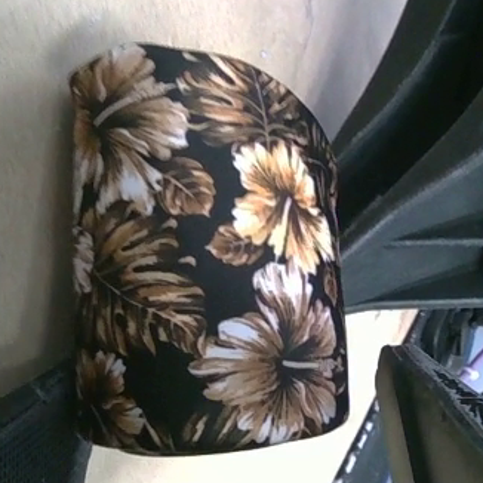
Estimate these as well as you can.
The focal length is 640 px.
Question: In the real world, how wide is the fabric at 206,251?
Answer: 5.2 cm

